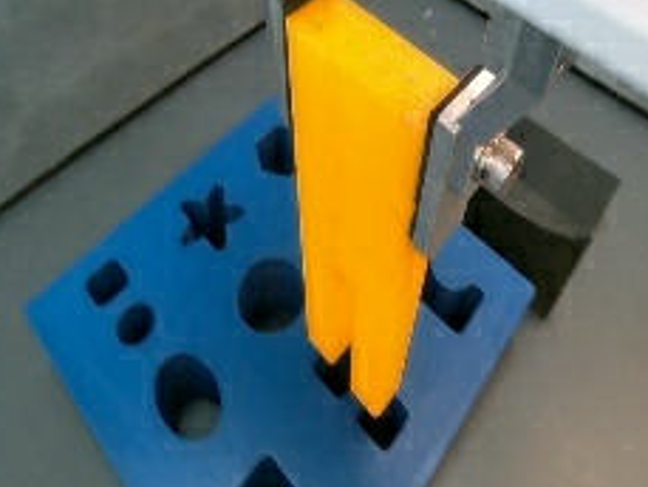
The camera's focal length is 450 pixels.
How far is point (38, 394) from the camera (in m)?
0.293
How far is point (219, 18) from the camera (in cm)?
46.4
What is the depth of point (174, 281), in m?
0.275
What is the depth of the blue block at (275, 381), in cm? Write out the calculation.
Physical size ≈ 22.9 cm
Endpoints: (85, 258), (427, 480)
Size in pixels = √((427 - 85)² + (480 - 258)²) = 408 px
Distance = focal length · physical size / size in pixels = 450 · 22.9 / 408 = 25.3 cm
